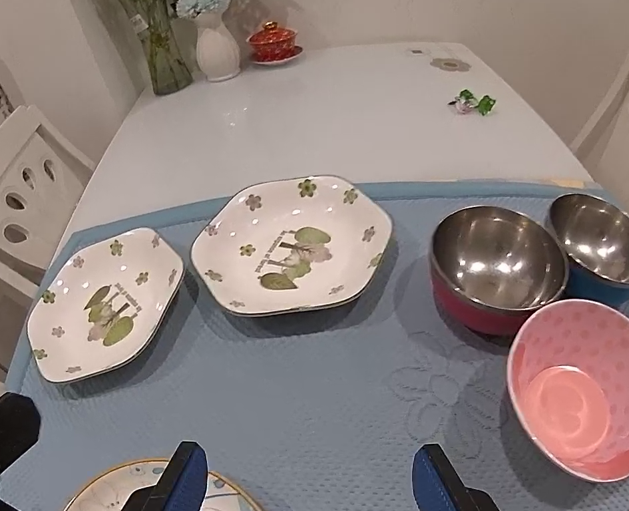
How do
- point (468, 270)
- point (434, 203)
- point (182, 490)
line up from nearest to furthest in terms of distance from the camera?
point (182, 490) → point (468, 270) → point (434, 203)

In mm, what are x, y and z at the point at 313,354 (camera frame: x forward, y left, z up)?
(333, 1, -82)

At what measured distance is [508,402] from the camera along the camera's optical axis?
11.15 inches

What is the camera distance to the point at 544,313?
0.27 meters

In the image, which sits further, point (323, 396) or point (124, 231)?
point (124, 231)

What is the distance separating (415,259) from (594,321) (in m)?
0.18

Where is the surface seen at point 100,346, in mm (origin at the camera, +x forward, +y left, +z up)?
(362, 214, -82)

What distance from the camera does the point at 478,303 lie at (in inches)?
10.88

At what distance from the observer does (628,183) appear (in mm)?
654

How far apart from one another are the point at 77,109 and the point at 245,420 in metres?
0.79

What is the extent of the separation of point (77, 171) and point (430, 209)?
66.6cm

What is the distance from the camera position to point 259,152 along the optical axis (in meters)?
0.58

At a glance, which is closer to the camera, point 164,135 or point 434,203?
point 434,203

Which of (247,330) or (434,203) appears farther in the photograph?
(434,203)

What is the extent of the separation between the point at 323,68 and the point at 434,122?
0.32m

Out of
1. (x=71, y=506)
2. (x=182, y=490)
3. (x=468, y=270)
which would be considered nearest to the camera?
(x=182, y=490)

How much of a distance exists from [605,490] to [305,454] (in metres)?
0.24

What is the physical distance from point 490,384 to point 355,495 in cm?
14.0

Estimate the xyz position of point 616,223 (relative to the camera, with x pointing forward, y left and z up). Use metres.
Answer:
(0.335, -0.302, 0.051)

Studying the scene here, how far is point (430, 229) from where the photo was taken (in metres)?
0.42

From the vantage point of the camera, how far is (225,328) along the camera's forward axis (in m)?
0.36

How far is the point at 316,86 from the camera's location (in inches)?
28.83

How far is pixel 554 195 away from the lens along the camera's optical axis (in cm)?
44.5
